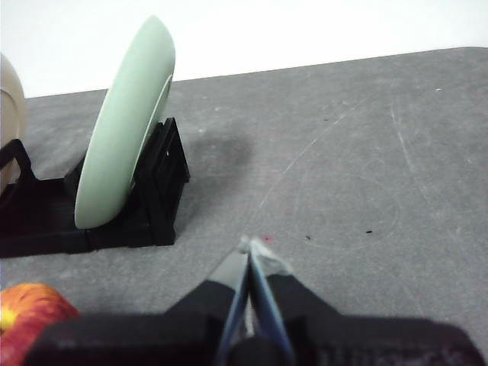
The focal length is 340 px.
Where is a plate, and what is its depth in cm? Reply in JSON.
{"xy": [134, 102], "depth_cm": 23.7}
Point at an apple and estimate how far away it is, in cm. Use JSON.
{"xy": [33, 306], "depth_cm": 19.2}
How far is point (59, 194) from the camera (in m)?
0.410
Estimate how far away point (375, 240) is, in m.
0.293
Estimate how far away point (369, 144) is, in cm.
42.9
